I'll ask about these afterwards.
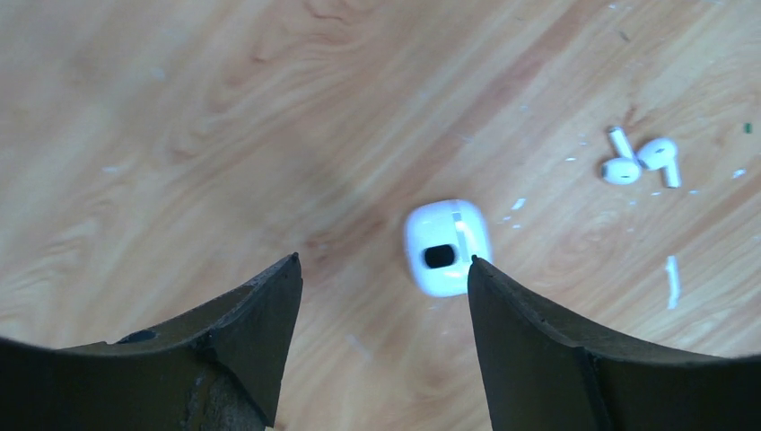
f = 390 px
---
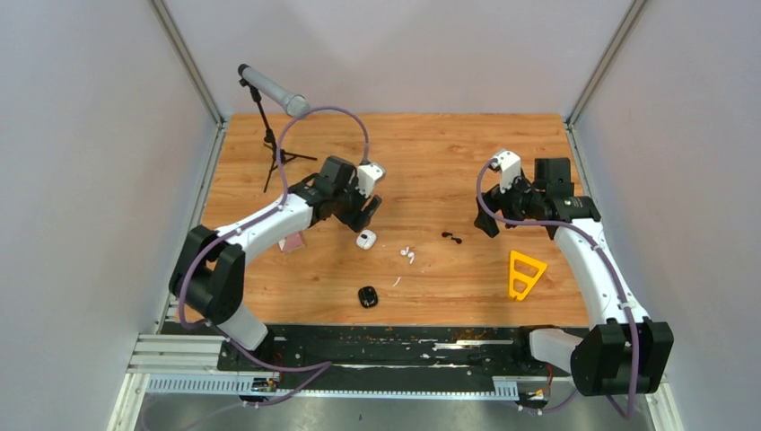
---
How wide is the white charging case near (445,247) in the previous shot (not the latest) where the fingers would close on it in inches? approximately 1.8 inches
